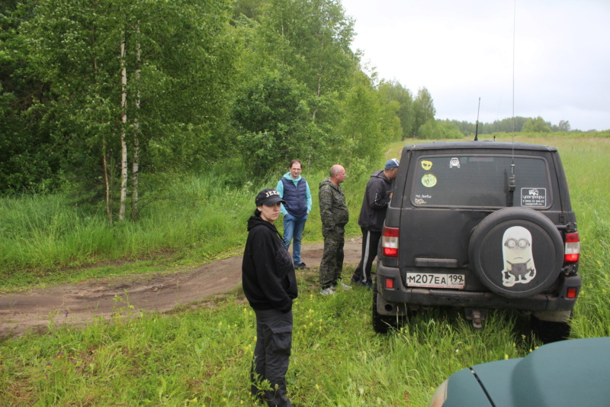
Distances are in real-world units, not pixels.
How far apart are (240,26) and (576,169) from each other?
19.0 meters

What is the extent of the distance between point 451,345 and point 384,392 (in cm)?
83

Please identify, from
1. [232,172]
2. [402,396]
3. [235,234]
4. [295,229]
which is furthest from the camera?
[232,172]

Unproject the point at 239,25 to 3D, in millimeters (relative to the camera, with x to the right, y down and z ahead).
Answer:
(-3973, -10703, 24203)

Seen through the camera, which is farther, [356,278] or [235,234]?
[235,234]

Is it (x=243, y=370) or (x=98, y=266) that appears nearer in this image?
(x=243, y=370)

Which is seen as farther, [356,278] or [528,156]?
[356,278]

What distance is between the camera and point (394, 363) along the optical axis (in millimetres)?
3494

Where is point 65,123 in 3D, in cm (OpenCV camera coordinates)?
(-488, -163, 817)

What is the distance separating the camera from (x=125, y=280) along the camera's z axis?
620cm

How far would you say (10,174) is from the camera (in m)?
11.0

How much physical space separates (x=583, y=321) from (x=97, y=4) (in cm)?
882

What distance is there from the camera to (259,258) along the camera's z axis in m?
2.85

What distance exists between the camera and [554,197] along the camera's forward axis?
348 centimetres

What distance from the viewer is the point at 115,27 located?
745 centimetres

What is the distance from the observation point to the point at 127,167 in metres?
8.25

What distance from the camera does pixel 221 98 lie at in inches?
360

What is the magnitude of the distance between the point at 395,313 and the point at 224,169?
37.8 feet

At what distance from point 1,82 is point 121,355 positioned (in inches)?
435

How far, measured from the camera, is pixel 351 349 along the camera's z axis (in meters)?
3.94

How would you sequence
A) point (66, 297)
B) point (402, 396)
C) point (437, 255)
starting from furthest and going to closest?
point (66, 297)
point (437, 255)
point (402, 396)

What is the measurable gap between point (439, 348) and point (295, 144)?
10.1 m

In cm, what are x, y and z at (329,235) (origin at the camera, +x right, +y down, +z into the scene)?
(33, 44, 554)
